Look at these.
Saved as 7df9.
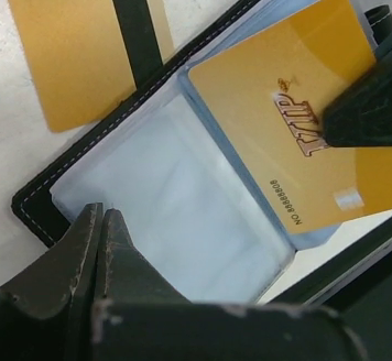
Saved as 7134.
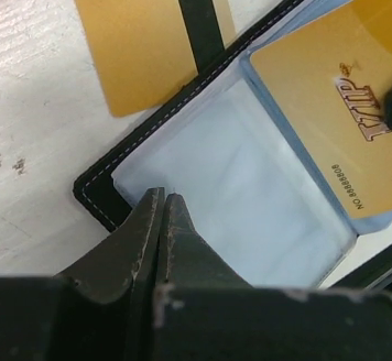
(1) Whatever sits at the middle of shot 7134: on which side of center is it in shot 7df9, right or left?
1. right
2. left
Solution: 2. left
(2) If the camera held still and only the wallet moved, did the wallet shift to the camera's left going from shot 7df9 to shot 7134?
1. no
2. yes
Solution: 1. no
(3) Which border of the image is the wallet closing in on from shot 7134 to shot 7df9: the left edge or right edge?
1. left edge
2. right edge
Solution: 1. left edge
